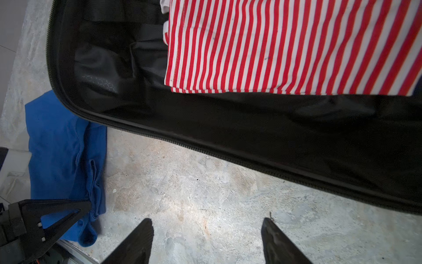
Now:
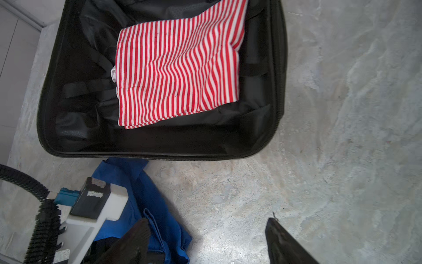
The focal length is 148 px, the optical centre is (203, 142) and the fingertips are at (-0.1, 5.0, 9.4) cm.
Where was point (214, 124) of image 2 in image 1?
[309, 117]
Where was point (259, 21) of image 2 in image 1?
out of view
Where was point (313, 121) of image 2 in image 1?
out of view
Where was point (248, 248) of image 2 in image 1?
out of view
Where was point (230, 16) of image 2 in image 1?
out of view
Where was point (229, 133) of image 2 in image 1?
[326, 135]
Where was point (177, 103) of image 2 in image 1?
[267, 71]
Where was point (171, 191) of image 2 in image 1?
[218, 188]
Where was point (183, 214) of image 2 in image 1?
[231, 221]
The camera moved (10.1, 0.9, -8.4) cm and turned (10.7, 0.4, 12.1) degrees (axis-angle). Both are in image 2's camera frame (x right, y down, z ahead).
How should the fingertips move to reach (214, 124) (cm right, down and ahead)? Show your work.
In image 1: (309, 117)
Lens distortion: small
Without the rotation = (309, 117) rotated by (-10.7, -0.4, -12.1) degrees = (300, 124)
Parallax in x = 300 - 214 = 86 px
Pixels from centre = 300 - 203 = 97 px
Depth = (focal length * move right - pixels from centre * move ahead) / parallax = (148 * 10.1 - 97 * (-8.4)) / 86 = (1494.8 - (-814.8)) / 86 = 2309.6 / 86 = 26.9 cm
Right of the camera: about 2.0 cm
Down from the camera: about -2.9 cm
From the fingertips = (right, down, depth) - fingertips = (2.0, -2.9, 26.9) - (-0.1, 5.0, 9.4) = (2.1, -7.9, 17.5) cm
Would closing now pinch that exact spot? no
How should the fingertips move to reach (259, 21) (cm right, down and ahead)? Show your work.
In image 1: out of view, so can't triangulate
Estimated depth: about 21.1 cm
Right of the camera: about 8.0 cm
Down from the camera: about -16.1 cm
From the fingertips = (right, down, depth) - fingertips = (8.0, -16.1, 21.1) - (-0.1, 5.0, 9.4) = (8.1, -21.1, 11.7) cm
Would closing now pinch that exact spot? no
